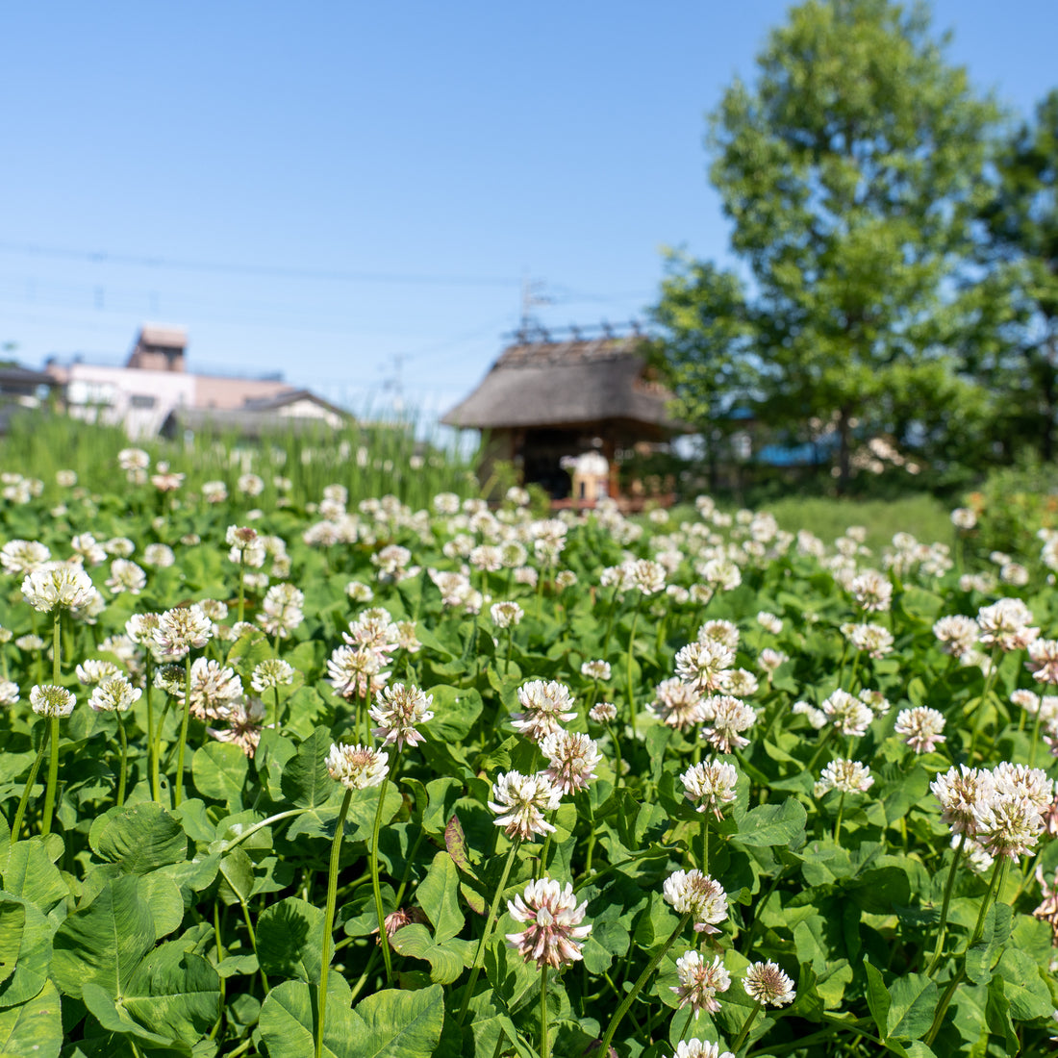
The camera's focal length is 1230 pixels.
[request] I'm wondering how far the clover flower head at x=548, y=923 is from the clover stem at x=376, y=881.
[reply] 2 in
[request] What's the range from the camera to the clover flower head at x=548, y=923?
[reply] 13 in
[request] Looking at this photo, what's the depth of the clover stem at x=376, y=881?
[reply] 13 in
